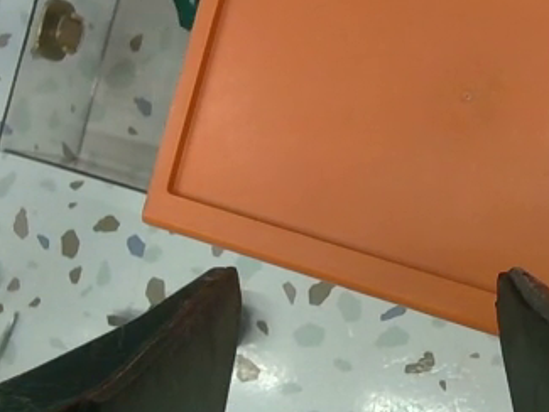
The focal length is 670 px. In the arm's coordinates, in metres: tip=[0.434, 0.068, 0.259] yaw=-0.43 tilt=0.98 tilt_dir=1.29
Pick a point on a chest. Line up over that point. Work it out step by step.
Chest: pixel (527, 71)
Going straight down, the gripper lands at: (423, 271)
Offset right in the image ≈ 0.038 m
Offset up in the image ≈ 0.073 m
Image right, in the arm's axes = (cos(yaw), sin(yaw)) = (cos(-0.43), sin(-0.43)) = (0.909, -0.417)
Image up, in the arm's axes = (-sin(yaw), cos(yaw)) = (0.417, 0.909)
Move = offset right × image right + offset up × image up = 0.038 × (0.909, -0.417) + 0.073 × (0.417, 0.909) = (0.065, 0.051) m
Target = tip + move = (0.434, 0.068) + (0.065, 0.051) = (0.499, 0.119) m
Length of the move = √(0.065² + 0.051²) = 0.083 m
Lined up to begin with (within 0.02 m)? 0.083 ≥ 0.02, so no
